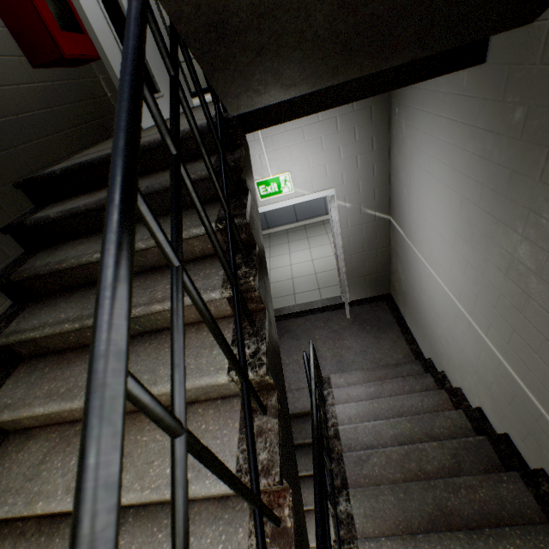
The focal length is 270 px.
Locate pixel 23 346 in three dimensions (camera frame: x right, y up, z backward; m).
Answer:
(-1.29, -0.37, -1.41)

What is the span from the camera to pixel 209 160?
1.07 m

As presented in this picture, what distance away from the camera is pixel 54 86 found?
2.29 metres

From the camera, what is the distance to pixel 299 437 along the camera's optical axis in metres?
3.60

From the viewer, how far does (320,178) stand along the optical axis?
11.9ft

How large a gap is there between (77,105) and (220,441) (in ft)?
10.1

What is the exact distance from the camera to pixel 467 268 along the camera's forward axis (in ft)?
7.50

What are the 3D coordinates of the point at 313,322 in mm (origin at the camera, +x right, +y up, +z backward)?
(683, -848, -4805)

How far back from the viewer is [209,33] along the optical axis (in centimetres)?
91

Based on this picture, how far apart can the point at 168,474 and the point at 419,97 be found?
320cm

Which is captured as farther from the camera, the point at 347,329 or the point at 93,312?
the point at 347,329

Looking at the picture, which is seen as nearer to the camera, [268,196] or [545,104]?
[545,104]

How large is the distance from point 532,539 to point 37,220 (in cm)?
339

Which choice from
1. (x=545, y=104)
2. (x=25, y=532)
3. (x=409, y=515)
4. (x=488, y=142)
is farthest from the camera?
(x=409, y=515)

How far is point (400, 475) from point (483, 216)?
6.88 feet

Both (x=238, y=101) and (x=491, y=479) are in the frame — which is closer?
(x=238, y=101)

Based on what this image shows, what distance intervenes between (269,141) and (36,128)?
2.21 meters

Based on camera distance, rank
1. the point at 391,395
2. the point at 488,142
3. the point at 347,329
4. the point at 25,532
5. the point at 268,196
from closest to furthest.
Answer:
the point at 25,532 → the point at 488,142 → the point at 391,395 → the point at 268,196 → the point at 347,329

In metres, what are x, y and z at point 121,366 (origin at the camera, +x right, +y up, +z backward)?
(-0.21, -0.13, -0.38)

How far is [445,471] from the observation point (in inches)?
84.9

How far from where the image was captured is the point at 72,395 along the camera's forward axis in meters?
1.18

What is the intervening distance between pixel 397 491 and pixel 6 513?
2248 millimetres

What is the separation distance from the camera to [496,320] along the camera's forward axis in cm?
206
